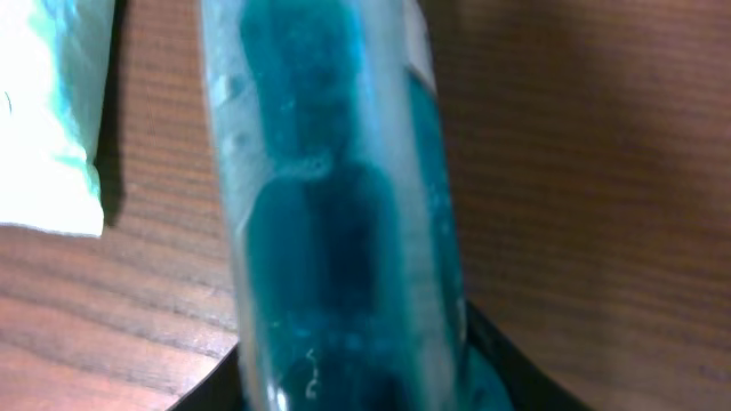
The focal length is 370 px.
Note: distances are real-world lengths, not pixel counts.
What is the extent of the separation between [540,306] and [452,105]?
0.060 m

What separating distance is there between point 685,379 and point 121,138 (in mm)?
166

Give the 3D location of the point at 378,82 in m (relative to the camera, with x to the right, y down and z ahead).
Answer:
(0.003, -0.020, 0.062)

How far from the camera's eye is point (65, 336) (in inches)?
3.90

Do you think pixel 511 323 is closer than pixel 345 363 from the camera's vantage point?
No

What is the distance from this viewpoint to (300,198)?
2.24 inches

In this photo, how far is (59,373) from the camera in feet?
0.322

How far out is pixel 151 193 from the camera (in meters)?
0.103

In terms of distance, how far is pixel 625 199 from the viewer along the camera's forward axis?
10.1cm

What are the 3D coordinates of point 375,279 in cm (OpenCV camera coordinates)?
(0.2, 1.2, 5.7)

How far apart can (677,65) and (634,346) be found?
79mm

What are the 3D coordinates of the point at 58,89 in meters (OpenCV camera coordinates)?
(-0.075, -0.028, 0.091)

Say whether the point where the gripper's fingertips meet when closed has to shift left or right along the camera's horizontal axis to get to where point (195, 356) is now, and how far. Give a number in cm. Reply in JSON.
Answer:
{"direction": "left", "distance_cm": 4.4}

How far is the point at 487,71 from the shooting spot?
0.345ft

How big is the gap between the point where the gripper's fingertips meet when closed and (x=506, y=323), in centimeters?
3.9

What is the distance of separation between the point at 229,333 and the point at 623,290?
106 mm

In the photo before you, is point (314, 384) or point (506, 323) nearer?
point (314, 384)

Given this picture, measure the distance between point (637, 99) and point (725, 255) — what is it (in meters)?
0.048

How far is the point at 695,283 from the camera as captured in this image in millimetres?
98

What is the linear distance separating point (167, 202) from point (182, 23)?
0.053m

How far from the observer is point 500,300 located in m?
0.098

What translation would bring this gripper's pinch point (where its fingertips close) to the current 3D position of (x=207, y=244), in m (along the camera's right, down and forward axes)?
(-0.042, -0.024, 0.007)

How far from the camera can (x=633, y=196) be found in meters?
0.101
